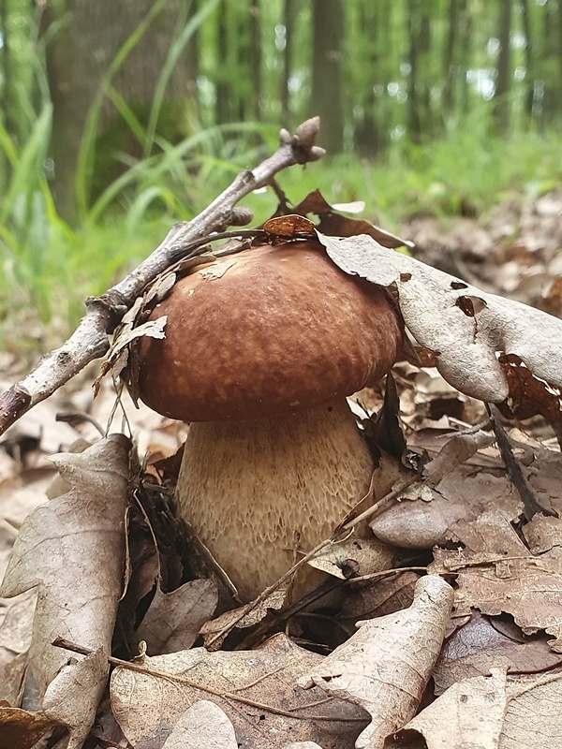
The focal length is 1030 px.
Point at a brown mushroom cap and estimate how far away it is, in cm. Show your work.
Pixel: (266, 336)
Endpoints: (140, 364), (393, 310)
Size in pixels = √((393 − 140)² + (364 − 310)²) = 259 px
Real size ≈ 7.2 cm
Distance from the camera = focal length × real size ÷ size in pixels = 1030 × 7.2 ÷ 259 = 28.6 cm
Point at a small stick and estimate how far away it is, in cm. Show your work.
Pixel: (197, 685)
Endpoints: (51, 643), (360, 722)
Size in pixels = √((360 − 51)² + (722 − 643)²) = 319 px
Real size ≈ 8.5 cm
Distance from the camera = focal length × real size ÷ size in pixels = 1030 × 8.5 ÷ 319 = 27.4 cm
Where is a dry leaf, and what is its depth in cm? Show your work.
Pixel: (355, 554)
Endpoints: (308, 563), (394, 552)
Size in pixels = √((394 − 308)² + (563 − 552)²) = 87 px
Real size ≈ 2.5 cm
Distance from the camera = focal length × real size ÷ size in pixels = 1030 × 2.5 ÷ 87 = 29.6 cm
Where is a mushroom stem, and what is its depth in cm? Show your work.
Pixel: (273, 490)
Endpoints: (201, 538), (357, 430)
Size in pixels = √((357 − 201)² + (538 − 430)²) = 190 px
Real size ≈ 5.7 cm
Distance from the camera = focal length × real size ÷ size in pixels = 1030 × 5.7 ÷ 190 = 30.9 cm
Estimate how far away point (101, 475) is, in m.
0.32
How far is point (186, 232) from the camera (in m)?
0.33
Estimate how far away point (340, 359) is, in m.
0.28
